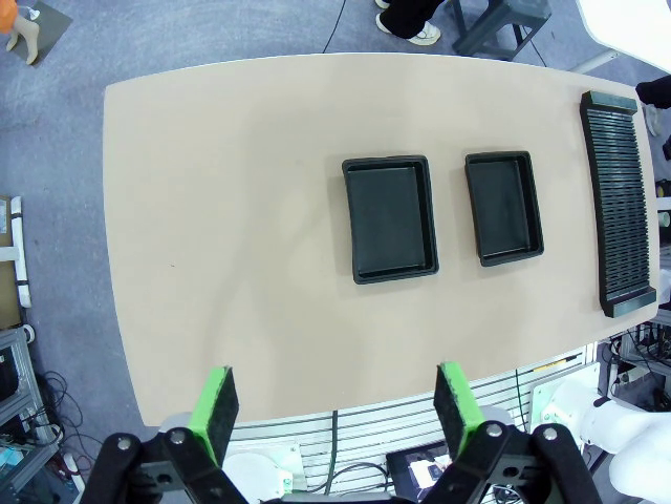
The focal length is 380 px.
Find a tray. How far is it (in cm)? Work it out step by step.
Position in the image: (388, 188)
Opposite edges: (384, 157), (396, 278)
Size in pixels = √((396 − 384)² + (278 − 157)²) = 122 px
Physical size ≈ 18.9 cm
Depth = focal length × physical size ÷ size in pixels = 380 × 18.9 ÷ 122 = 58.9 cm
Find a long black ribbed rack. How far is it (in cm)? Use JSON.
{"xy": [625, 291], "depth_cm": 66.6}
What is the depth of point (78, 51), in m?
1.239
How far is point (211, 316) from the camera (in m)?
0.572
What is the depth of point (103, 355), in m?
1.384
